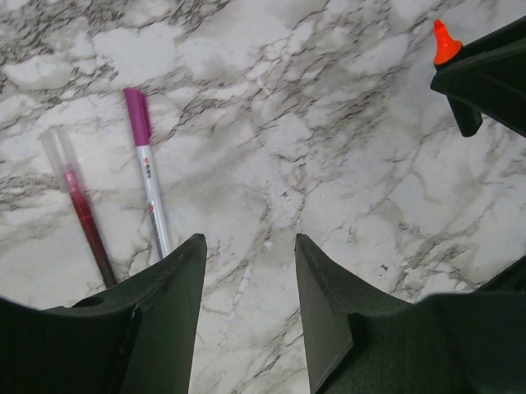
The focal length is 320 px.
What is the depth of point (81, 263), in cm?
24.1
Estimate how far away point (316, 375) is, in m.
0.092
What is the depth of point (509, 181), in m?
0.379
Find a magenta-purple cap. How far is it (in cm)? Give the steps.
Position in the image: (136, 100)
Opposite edges: (133, 89), (145, 144)
Span in pixels = sqrt((145 - 133)**2 + (144 - 89)**2) = 56 px
Physical span ~ 4.0 cm
Depth = focal length * physical span / span in pixels = 320 * 4.0 / 56 = 22.9 cm
